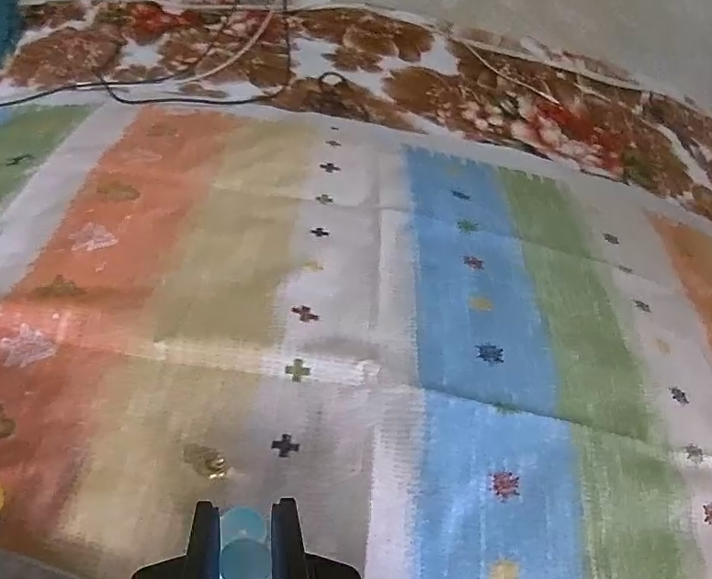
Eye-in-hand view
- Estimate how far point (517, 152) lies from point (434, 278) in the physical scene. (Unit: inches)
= 13.7
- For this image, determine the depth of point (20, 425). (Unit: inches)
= 11.5
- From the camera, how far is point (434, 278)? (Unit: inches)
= 18.7
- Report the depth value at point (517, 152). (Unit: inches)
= 28.7
